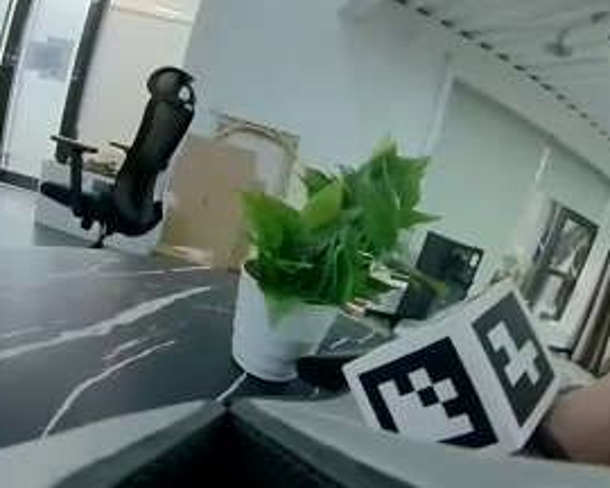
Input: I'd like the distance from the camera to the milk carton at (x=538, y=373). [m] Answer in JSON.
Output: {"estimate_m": null}
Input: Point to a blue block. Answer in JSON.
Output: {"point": null}
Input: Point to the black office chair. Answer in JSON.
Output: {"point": [136, 157]}
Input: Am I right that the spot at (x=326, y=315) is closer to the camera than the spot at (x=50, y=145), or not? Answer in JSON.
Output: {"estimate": true}
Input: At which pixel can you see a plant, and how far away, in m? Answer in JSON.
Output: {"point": [330, 231], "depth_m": 0.30}
